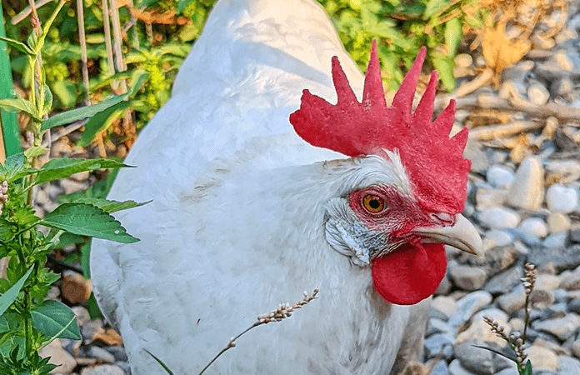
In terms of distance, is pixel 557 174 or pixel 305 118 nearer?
pixel 305 118

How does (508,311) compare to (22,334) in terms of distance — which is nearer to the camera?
(22,334)

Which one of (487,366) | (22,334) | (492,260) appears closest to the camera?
(22,334)

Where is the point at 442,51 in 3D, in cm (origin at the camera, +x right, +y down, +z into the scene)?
(88, -79, 419)

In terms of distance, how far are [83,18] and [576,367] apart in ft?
8.50

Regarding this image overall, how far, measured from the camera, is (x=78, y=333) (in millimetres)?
1631

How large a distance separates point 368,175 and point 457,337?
1.44 m

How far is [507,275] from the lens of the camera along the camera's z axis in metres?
3.05

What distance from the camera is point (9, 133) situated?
2.63 metres

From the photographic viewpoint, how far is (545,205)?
3.41 meters

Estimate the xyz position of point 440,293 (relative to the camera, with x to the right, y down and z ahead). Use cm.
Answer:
(63, 45, 305)

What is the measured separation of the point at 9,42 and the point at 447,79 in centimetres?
272

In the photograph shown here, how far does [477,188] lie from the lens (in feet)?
11.5

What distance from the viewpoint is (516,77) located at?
4137 mm

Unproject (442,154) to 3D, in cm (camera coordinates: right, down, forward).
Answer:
(35, -8, 168)

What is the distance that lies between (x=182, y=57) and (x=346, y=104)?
5.62ft

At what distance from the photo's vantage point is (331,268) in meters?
1.70

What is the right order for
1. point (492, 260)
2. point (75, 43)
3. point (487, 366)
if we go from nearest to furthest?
point (487, 366) → point (492, 260) → point (75, 43)

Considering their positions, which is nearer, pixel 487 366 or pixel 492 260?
pixel 487 366

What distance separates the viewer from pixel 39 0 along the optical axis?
3.49m

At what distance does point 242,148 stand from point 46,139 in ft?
5.08

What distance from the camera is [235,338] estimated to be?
1.53 meters

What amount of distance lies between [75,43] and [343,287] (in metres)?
2.56
